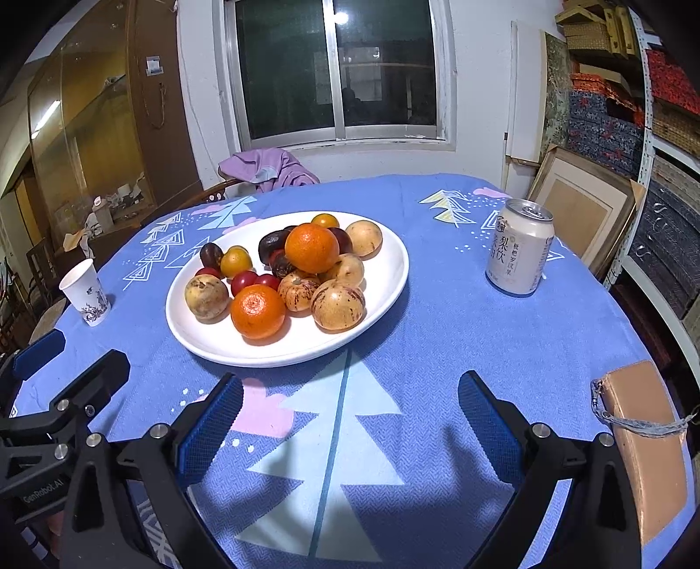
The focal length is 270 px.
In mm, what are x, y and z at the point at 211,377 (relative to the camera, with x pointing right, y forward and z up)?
(-122, 204, -69)

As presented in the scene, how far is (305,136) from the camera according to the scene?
1256 mm

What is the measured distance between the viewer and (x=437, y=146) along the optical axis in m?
1.168

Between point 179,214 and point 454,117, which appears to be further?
point 454,117

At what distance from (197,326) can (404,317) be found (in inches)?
7.88

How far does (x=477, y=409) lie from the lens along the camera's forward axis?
89 millimetres

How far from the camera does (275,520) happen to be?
118 mm

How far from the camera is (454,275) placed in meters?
0.288

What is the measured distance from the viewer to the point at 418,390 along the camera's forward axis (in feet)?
0.611

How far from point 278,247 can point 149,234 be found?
44.4cm

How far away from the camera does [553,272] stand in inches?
10.70

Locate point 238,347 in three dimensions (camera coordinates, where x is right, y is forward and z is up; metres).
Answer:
(-0.099, 0.218, -0.043)

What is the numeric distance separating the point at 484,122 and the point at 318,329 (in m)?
1.399

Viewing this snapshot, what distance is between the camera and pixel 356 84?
1054mm

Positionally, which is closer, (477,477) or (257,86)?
(477,477)

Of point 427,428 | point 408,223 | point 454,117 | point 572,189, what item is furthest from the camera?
point 454,117

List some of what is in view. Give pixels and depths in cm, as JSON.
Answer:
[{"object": "top orange", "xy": [312, 247], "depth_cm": 22.0}]

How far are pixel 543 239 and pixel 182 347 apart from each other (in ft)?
1.211
